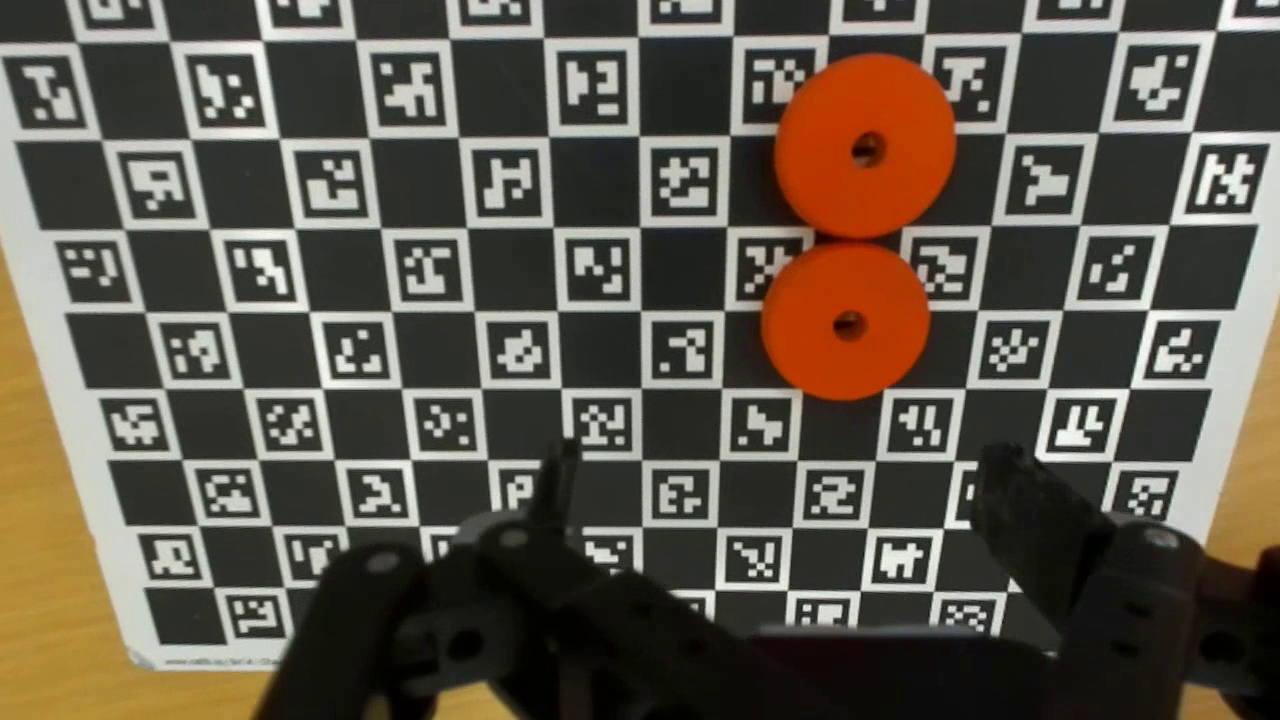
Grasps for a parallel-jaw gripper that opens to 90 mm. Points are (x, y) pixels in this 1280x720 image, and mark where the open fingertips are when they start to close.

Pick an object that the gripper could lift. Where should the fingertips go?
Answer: [[826, 416], [908, 20]]

